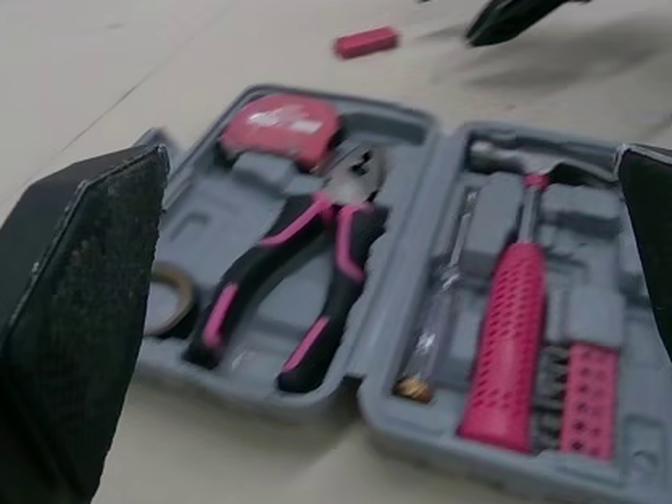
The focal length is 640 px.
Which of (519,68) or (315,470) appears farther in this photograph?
(519,68)

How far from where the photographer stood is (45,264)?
63 millimetres

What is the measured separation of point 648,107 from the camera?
38.8 cm

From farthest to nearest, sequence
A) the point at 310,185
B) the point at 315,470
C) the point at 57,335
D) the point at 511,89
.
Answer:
the point at 511,89
the point at 310,185
the point at 315,470
the point at 57,335

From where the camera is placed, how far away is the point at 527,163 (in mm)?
318

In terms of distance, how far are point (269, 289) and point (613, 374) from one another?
0.458 ft

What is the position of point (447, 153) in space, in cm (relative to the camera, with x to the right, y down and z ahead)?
(5.8, -5.2, 32.7)

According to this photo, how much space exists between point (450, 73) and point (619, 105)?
11.3 cm

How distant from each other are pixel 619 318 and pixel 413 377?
0.09 metres

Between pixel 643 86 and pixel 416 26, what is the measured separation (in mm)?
174

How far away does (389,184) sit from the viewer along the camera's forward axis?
31.5 cm

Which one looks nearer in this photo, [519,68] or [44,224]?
[44,224]

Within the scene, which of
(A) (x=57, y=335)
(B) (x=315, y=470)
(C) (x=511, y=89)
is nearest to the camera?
(A) (x=57, y=335)

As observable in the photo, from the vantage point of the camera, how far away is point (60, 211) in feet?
0.22

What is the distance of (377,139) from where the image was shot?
1.171ft

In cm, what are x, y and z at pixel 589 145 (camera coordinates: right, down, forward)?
(13.4, -5.6, 32.7)

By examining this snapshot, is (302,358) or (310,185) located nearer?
(302,358)

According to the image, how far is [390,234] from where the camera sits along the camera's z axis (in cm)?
28.4

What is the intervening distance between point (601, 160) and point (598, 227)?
2.14 inches

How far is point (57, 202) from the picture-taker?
70 millimetres

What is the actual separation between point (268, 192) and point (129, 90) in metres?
0.17

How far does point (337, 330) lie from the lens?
0.24 m

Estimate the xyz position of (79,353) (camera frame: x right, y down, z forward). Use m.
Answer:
(-0.027, 0.011, 0.069)
